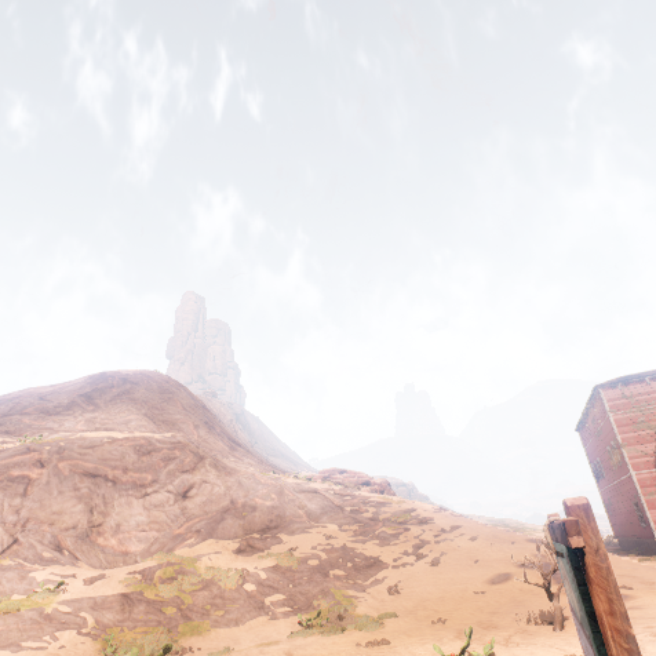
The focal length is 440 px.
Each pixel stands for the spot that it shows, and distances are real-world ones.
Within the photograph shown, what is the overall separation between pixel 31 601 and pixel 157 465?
39.6 feet

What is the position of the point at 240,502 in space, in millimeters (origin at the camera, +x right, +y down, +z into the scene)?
(-4944, 9965, 24502)

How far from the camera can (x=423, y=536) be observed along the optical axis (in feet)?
70.5

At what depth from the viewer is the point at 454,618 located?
12754 mm

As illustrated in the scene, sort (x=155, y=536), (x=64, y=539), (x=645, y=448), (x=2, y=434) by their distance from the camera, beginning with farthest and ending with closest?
(x=2, y=434), (x=645, y=448), (x=155, y=536), (x=64, y=539)

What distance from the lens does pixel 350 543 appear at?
68.5 feet

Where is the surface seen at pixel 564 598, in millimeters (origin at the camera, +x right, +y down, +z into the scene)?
(7278, 8423, 13270)

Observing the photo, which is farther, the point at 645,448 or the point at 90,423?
the point at 90,423

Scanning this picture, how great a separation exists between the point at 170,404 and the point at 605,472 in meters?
39.4

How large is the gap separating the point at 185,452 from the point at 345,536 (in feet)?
37.9

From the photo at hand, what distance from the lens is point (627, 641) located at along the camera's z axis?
2115 mm

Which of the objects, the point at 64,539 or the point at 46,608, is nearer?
the point at 46,608

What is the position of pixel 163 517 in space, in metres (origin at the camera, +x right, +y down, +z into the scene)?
(-8.77, 10.21, 23.11)

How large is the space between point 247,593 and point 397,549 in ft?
25.5

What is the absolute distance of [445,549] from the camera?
19806mm

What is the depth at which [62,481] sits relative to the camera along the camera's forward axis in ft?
73.1

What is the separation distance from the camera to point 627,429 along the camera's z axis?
29.8 m

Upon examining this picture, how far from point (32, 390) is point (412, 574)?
4266cm

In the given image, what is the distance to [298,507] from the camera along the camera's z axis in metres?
24.7

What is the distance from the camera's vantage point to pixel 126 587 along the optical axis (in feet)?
50.0

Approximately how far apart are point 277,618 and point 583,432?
37.7 meters

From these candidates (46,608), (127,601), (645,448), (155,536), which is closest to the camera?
(46,608)

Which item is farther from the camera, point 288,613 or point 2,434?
point 2,434
